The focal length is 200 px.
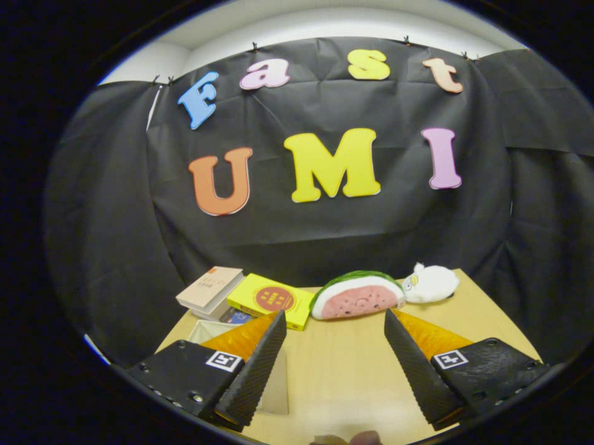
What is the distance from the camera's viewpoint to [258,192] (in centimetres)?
84.1

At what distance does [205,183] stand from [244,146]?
273 millimetres

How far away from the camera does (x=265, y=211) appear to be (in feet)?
2.789

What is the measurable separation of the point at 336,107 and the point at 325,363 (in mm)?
1007

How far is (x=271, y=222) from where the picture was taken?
85.2 centimetres

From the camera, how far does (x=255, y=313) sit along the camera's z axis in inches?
21.85

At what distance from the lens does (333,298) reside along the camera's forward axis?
53.4cm

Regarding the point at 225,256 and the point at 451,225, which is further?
the point at 225,256

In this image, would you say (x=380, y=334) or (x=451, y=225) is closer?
(x=380, y=334)

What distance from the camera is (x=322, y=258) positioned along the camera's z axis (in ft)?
2.745

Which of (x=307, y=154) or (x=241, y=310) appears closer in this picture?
(x=241, y=310)

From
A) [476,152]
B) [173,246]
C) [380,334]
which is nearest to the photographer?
[380,334]

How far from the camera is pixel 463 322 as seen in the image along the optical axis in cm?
35.0

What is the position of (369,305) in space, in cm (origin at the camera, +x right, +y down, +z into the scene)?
(20.5, 28.7, 51.7)

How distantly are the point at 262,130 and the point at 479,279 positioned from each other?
1429 mm

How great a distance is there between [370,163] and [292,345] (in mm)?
781

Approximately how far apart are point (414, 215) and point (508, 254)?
2.155 feet

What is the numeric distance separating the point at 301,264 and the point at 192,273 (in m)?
0.641

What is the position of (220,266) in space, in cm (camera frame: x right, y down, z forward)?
(-39.8, 24.5, 94.1)

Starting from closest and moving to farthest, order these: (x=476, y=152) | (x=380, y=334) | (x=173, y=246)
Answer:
1. (x=380, y=334)
2. (x=476, y=152)
3. (x=173, y=246)

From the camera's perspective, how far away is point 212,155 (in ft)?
2.782

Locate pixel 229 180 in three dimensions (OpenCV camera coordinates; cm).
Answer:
(-31.3, -21.4, 85.7)

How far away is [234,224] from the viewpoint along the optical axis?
0.888m
